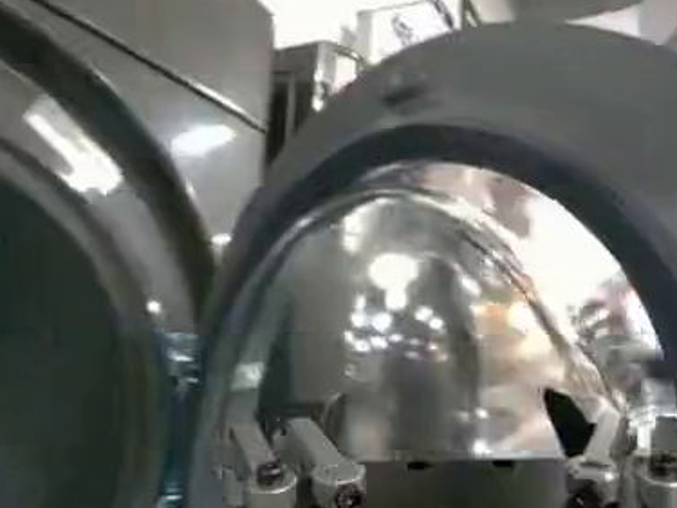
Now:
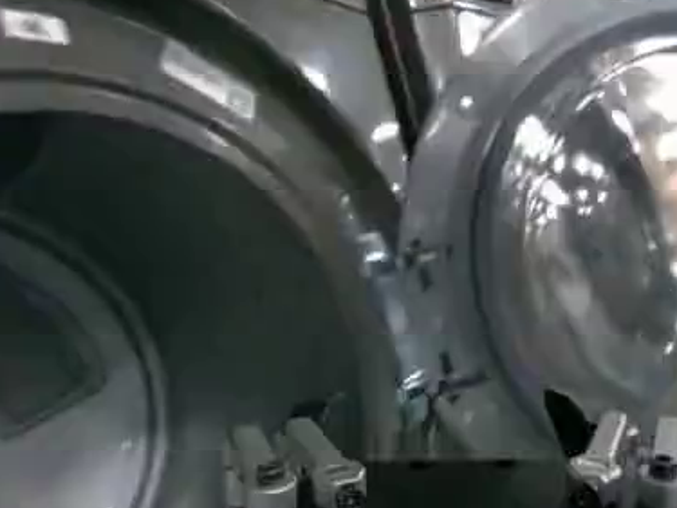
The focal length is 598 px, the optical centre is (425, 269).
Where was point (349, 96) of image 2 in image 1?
[209, 197]
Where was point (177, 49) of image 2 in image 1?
[51, 108]
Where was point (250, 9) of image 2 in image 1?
[142, 96]
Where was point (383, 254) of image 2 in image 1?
[192, 359]
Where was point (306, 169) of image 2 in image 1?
[140, 253]
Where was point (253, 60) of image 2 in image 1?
[127, 140]
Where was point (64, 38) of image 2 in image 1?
out of view
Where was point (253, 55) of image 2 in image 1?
[128, 136]
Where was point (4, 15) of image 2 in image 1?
out of view
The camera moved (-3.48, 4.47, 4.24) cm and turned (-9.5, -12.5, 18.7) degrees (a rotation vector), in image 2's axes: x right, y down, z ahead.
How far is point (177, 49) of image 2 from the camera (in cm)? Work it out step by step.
Match in image 1: (51, 108)
Lens distortion: small
With the camera's turn undone = (51, 108) rotated by (9.5, 12.5, -18.7) degrees = (157, 125)
Disparity in y = 125 - 49 = 76 px
Pixels from centre = 125 - 269 = -144 px
Depth = (focal length * move down - pixels from centre * move ahead) / disparity = (598 * 4.47 - (-144) * 4.24) / 76 = (2673.06 - (-610.56)) / 76 = 3283.62 / 76 = 43.2 cm
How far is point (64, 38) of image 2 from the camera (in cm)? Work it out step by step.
Match in image 1: out of view, so can't triangulate
Estimated depth ≈ 36.7 cm
